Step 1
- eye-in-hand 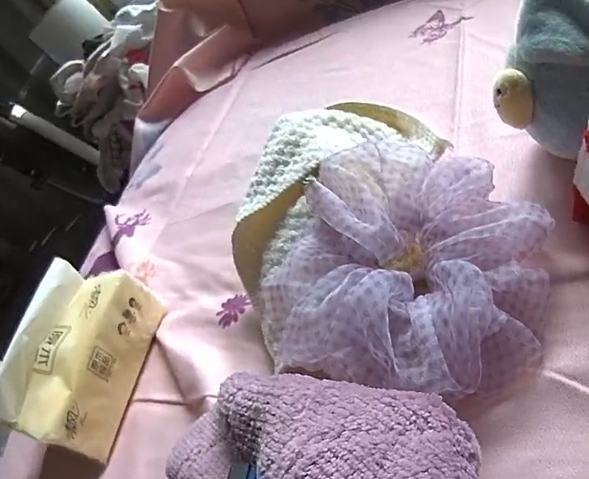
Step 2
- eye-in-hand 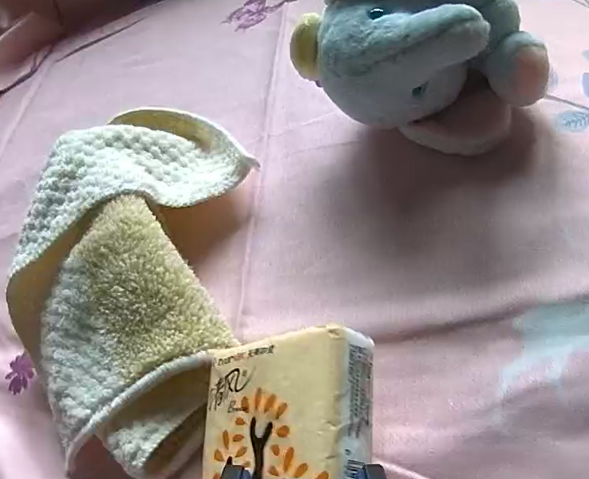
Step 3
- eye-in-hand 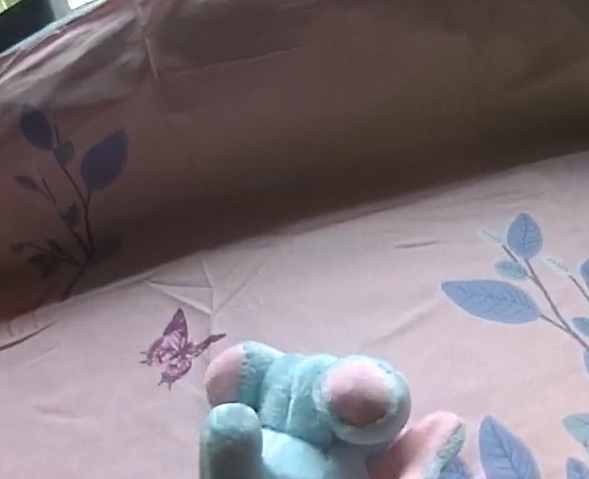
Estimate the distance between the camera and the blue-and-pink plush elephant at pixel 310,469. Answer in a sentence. Judging by eye, the blue-and-pink plush elephant at pixel 310,469 is 15.7 centimeters from the camera.
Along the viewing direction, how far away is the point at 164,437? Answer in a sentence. The point at 164,437 sits 24.4 centimeters from the camera.
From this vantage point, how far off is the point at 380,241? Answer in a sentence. Measured from the camera, the point at 380,241 is 31.9 centimeters away.
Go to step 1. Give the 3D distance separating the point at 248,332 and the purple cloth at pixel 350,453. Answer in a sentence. The distance of the point at 248,332 from the purple cloth at pixel 350,453 is about 18.1 centimeters.
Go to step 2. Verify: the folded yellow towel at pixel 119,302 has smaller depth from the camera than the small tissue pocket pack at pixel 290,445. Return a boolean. false
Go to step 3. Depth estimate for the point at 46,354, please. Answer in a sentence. The depth of the point at 46,354 is 32.4 centimeters.
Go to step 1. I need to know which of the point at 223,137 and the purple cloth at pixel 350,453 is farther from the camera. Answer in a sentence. Of the two, the point at 223,137 and the purple cloth at pixel 350,453, the farther is the point at 223,137.
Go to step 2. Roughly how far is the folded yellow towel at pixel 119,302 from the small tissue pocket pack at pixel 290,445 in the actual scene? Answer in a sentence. The small tissue pocket pack at pixel 290,445 lies at a distance from the folded yellow towel at pixel 119,302 of about 9.1 centimeters.
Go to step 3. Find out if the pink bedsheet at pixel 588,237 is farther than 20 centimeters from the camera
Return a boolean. true
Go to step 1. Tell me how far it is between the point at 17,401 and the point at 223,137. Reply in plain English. Straight-line distance, the point at 17,401 to the point at 223,137: 28.8 centimeters.
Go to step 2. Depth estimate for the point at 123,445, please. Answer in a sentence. The range from the camera to the point at 123,445 is 15.3 centimeters.
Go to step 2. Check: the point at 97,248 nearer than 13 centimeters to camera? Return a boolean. false
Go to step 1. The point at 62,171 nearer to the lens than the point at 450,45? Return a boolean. false
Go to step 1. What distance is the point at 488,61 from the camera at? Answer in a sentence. The range from the camera to the point at 488,61 is 30.2 centimeters.
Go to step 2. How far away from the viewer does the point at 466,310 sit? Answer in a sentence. The point at 466,310 is at a depth of 15.9 centimeters.
